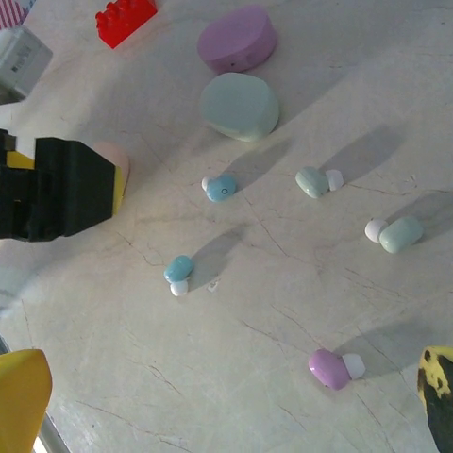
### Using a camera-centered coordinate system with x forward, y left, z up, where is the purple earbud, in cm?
(18.6, -5.2, -7.1)

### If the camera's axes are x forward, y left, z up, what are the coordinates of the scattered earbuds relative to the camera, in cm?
(25.3, 0.4, 2.8)

